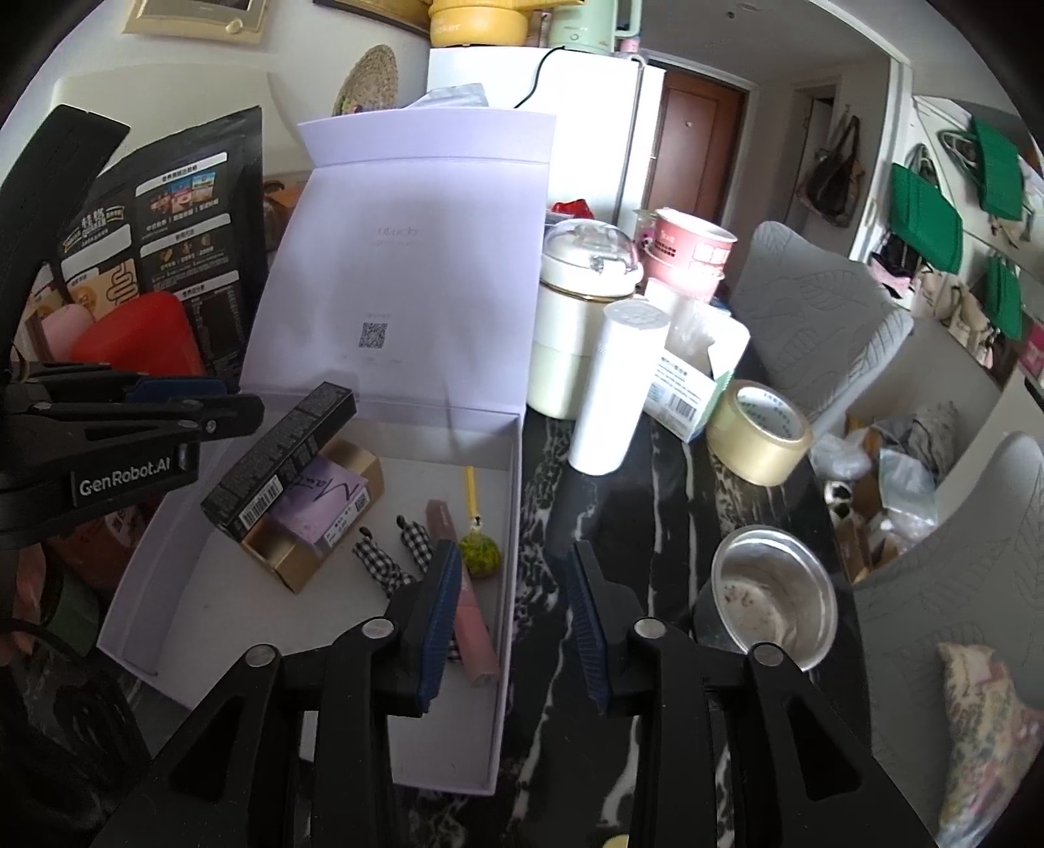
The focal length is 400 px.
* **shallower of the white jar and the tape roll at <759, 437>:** white jar
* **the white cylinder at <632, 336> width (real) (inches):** 1.6
